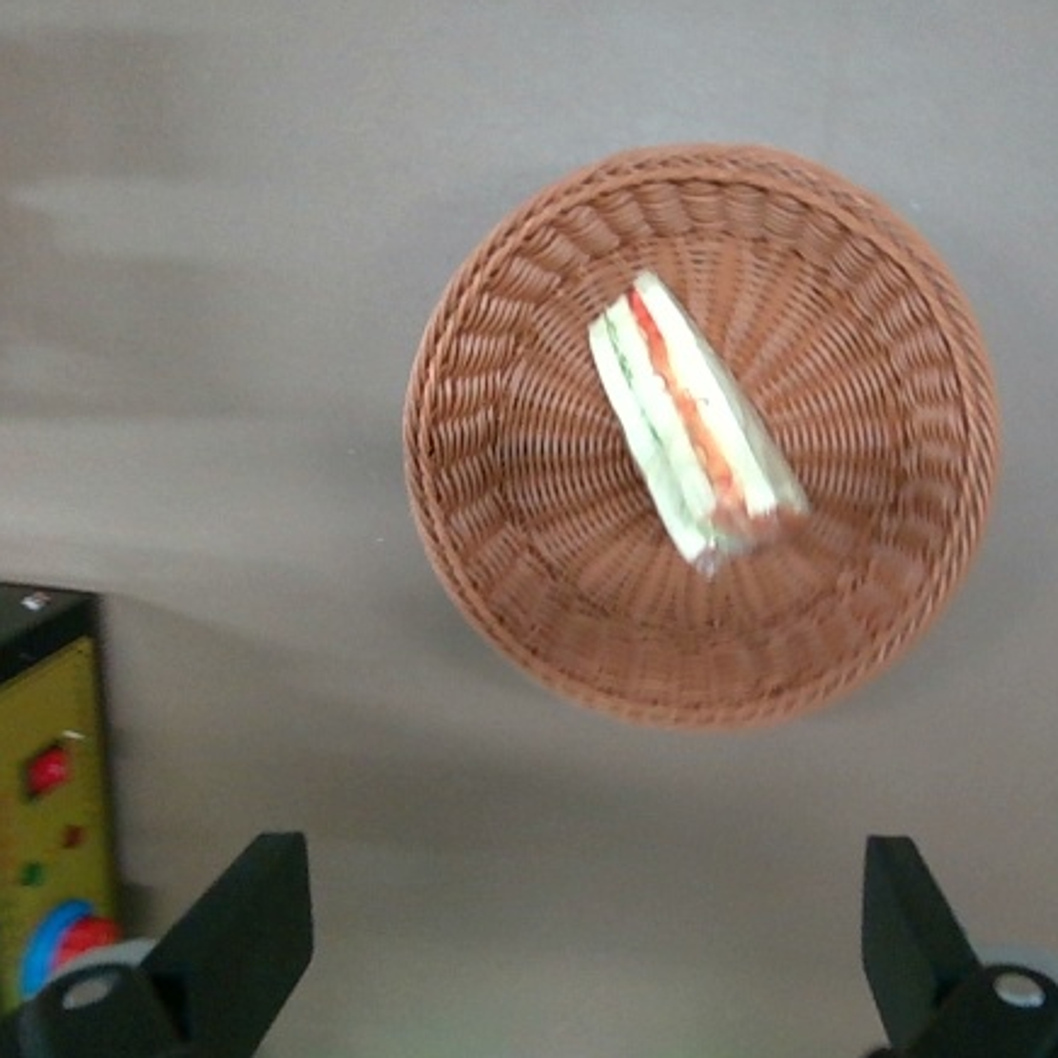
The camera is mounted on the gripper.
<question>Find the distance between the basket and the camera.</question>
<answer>Around 518 mm</answer>
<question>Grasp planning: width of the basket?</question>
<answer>Around 291 mm</answer>
